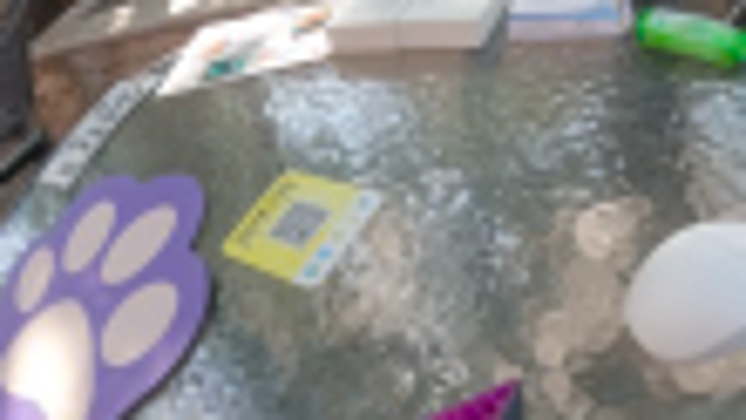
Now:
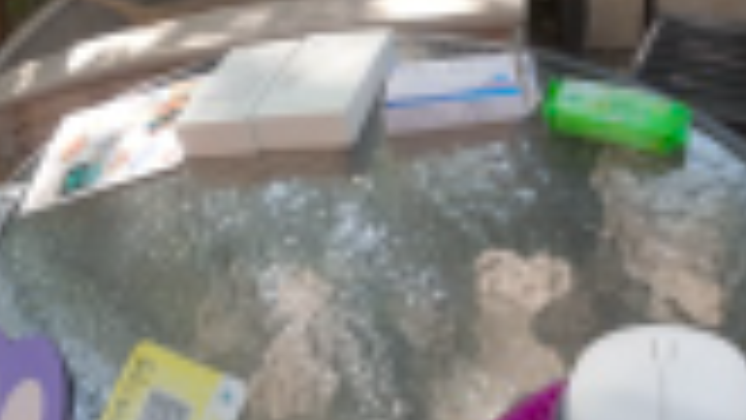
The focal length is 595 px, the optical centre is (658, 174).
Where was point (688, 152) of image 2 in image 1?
out of view
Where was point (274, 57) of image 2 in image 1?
out of view
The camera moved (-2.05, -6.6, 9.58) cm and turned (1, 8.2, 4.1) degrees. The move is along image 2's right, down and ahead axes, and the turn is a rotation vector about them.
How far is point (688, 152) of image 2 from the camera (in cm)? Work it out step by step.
In image 1: out of view, so can't triangulate
Estimated depth: about 37.7 cm
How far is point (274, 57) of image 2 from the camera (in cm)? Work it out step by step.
In image 1: out of view, so can't triangulate
Estimated depth: about 39.1 cm
